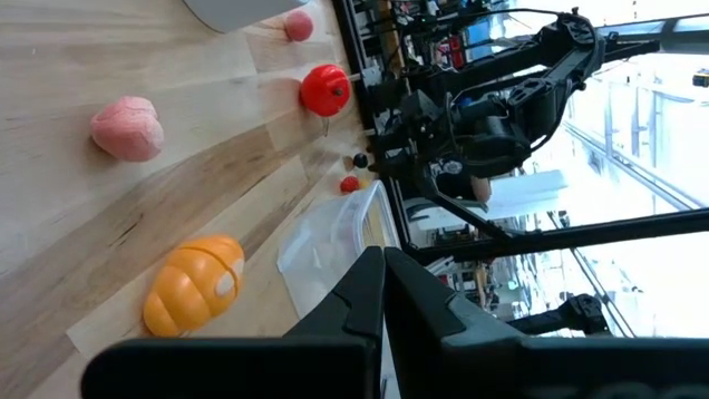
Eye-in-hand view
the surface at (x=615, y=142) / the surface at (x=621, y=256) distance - 1.16 metres
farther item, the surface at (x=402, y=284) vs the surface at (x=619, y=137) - the surface at (x=619, y=137)
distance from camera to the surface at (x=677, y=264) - 3.05 metres
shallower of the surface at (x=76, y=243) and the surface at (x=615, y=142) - the surface at (x=76, y=243)
